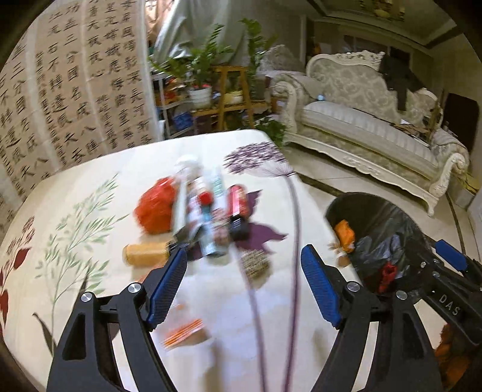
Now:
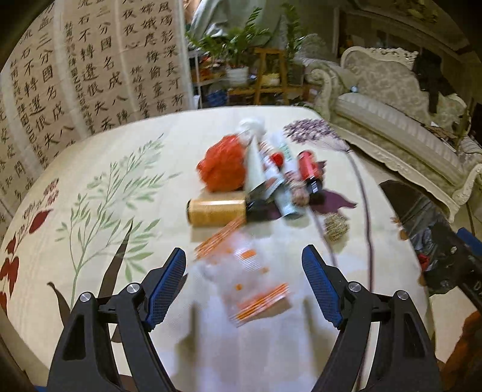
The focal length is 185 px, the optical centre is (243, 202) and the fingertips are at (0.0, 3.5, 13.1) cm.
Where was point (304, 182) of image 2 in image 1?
[227, 221]
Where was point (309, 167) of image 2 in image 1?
[235, 203]
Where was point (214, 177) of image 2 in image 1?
[148, 221]
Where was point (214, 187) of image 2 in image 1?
[150, 229]
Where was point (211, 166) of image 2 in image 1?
[143, 213]
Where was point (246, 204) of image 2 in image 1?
[169, 248]
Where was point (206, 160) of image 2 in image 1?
[139, 208]
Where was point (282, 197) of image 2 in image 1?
[204, 238]
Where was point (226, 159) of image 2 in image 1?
[154, 206]
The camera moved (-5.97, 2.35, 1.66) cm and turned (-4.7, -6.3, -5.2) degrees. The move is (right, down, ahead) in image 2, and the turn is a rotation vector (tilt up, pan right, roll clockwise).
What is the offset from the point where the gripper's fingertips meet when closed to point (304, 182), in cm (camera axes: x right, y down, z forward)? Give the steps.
Match in image 1: (227, 221)
Lens distortion: small
Corrected for the turn = (227, 221) rotated by (4.7, 6.3, 5.2) degrees = (246, 205)
Shift in x = 246 - 304 = -58 px
Pixels from centre = 246 - 243 = 3 px
Depth = (focal length · move right - pixels from centre · move ahead) / shift = (185 · (-5.97) - 3 · 1.66) / (-58) = (-1104.45 - 4.98) / (-58) = -1109.43 / (-58) = 19.1 cm
Right of the camera ≈ 6.6 cm
Down from the camera ≈ -2.1 cm
From the fingertips = (right, down, depth) - fingertips = (6.6, -2.1, 19.1) - (0.0, 3.5, 13.1) = (6.6, -5.6, 6.0) cm
Would closing now pinch that exact spot? no
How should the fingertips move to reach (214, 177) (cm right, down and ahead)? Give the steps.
Match in image 1: (148, 221)
Lens distortion: too large to triangulate
Depth by eye ≈ 18.5 cm
Right of the camera = (x - centre x) · depth / focal length = (214 - 243) · 18.5 / 185 = -2.9 cm
Down from the camera = (y - centre y) · depth / focal length = (177 - 202) · 18.5 / 185 = -2.5 cm
From the fingertips = (right, down, depth) - fingertips = (-2.9, -2.5, 18.5) - (0.0, 3.5, 13.1) = (-2.9, -6.0, 5.4) cm
Would closing now pinch that exact spot? no
